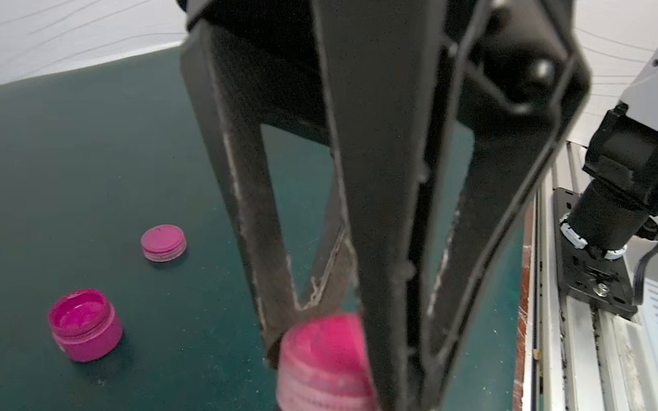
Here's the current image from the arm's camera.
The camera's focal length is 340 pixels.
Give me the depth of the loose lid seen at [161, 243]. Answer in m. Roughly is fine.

It's about 0.30 m away.

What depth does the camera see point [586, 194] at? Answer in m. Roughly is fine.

Close to 0.34 m.

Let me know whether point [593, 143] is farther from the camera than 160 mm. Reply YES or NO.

YES

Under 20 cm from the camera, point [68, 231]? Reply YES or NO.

NO

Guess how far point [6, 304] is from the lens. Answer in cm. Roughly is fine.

Close to 25 cm.

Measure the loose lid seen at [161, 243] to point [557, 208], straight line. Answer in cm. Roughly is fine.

Somewhere around 45 cm.

